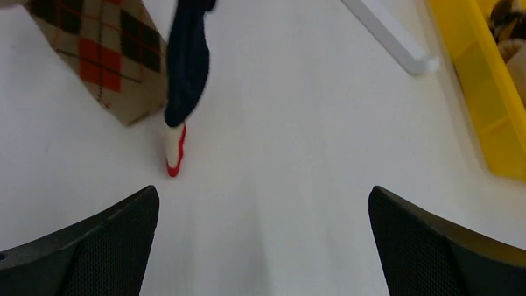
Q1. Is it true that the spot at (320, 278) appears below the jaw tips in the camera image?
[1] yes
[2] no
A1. 1

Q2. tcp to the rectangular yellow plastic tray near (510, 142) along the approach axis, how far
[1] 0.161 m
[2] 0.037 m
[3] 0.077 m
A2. 1

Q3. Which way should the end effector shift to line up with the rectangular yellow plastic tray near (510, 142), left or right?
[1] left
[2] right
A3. 2

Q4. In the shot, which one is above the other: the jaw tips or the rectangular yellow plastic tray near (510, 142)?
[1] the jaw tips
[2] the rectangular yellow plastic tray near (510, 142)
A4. 2

